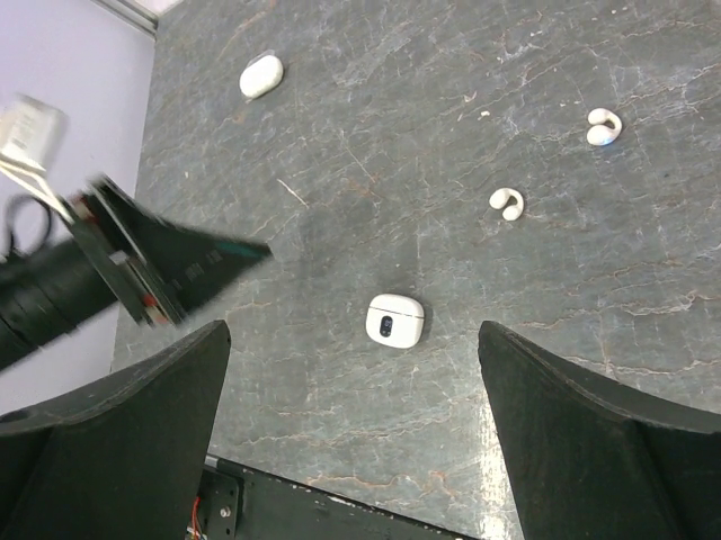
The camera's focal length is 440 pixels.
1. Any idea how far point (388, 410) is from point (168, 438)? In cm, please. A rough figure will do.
32cm
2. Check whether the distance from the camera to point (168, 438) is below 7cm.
no
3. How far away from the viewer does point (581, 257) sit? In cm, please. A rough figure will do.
32cm
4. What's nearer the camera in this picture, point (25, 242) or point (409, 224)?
point (409, 224)
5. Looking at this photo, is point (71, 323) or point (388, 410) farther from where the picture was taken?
point (388, 410)
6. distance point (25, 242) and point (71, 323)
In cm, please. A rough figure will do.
52cm
